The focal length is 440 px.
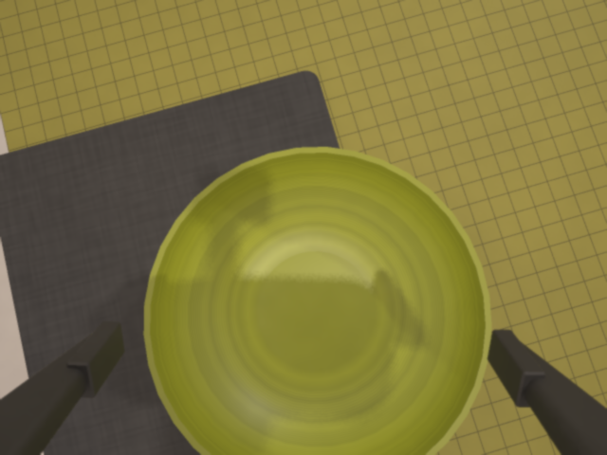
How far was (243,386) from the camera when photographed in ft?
0.800

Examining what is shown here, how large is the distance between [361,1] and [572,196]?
182 mm

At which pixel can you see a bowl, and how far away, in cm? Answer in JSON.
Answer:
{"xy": [317, 311], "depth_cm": 25.5}

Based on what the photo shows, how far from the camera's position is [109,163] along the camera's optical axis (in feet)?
0.892

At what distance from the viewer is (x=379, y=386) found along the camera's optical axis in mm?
245

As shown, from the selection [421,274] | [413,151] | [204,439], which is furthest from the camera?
[413,151]

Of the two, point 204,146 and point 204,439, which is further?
point 204,146

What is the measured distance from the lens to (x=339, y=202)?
9.92 inches

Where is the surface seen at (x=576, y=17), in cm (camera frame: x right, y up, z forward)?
(17.6, 13.6, 28.2)

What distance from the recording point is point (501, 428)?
25.2 cm

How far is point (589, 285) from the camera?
0.261 meters

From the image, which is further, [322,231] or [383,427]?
[322,231]

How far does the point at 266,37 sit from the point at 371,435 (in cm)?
24.7

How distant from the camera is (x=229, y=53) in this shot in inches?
11.10

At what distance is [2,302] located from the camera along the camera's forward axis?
1.122 m

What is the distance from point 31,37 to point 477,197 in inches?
12.00

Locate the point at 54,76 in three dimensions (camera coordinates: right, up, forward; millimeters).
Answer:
(-161, 98, 282)

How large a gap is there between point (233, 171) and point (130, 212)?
0.085 m
